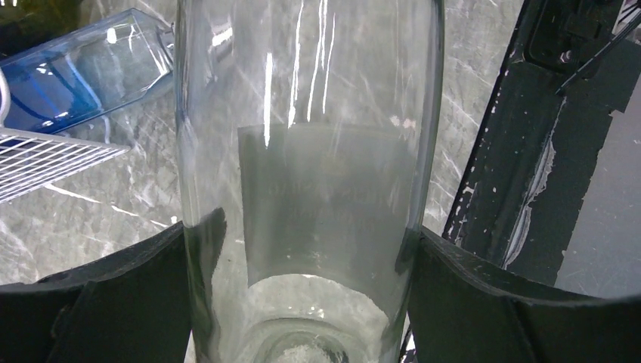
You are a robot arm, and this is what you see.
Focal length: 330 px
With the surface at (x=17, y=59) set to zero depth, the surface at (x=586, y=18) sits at 73 millimeters.
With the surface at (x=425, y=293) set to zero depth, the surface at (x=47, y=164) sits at 154 millimeters.
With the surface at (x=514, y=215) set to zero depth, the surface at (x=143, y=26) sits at -72 millimeters.
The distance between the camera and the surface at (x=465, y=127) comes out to 319 millimeters.
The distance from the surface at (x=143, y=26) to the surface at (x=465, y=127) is 295 millimeters.
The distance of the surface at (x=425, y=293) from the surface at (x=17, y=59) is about 317 millimeters.
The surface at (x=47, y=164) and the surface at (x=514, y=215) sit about 422 millimeters from each other.
